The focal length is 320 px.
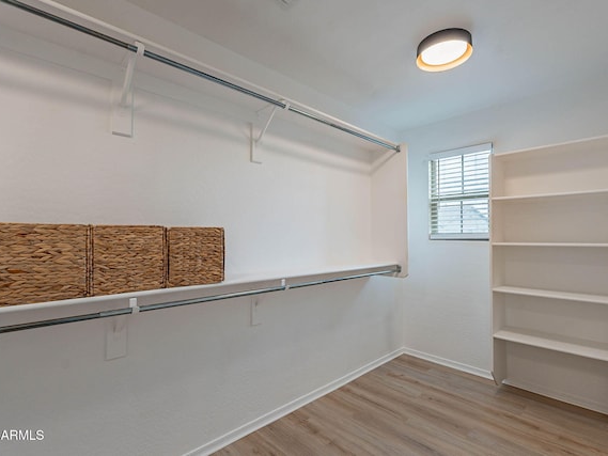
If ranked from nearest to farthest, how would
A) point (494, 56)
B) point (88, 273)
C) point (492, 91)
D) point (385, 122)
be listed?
point (88, 273) < point (494, 56) < point (492, 91) < point (385, 122)

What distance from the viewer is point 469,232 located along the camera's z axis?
303 centimetres

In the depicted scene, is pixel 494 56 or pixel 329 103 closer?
pixel 494 56

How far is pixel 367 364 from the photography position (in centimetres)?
302

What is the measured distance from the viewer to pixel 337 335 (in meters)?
2.73

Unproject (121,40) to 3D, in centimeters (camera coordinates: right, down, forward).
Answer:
(-79, -81, 139)

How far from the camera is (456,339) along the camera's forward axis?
308 cm

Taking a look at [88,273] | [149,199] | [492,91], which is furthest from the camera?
[492,91]

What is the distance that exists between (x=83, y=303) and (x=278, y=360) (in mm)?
1368

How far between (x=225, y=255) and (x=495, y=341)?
2.25 meters

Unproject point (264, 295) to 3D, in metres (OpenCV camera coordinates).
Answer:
(-0.27, 0.46, 2.18)

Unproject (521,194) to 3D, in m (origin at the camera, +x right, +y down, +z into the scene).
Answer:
(1.83, -0.28, 2.65)

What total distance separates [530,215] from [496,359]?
4.00ft

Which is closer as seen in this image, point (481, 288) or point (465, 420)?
point (465, 420)

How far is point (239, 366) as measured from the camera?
205cm

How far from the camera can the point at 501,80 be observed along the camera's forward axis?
238 cm

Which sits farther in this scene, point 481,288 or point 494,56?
point 481,288

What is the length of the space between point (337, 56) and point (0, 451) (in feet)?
8.51

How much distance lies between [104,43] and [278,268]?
1.57 meters

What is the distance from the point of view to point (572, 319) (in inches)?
95.5

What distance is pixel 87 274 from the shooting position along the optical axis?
1.27 m

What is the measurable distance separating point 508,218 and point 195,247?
2.57 m

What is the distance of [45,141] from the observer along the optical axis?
145 cm
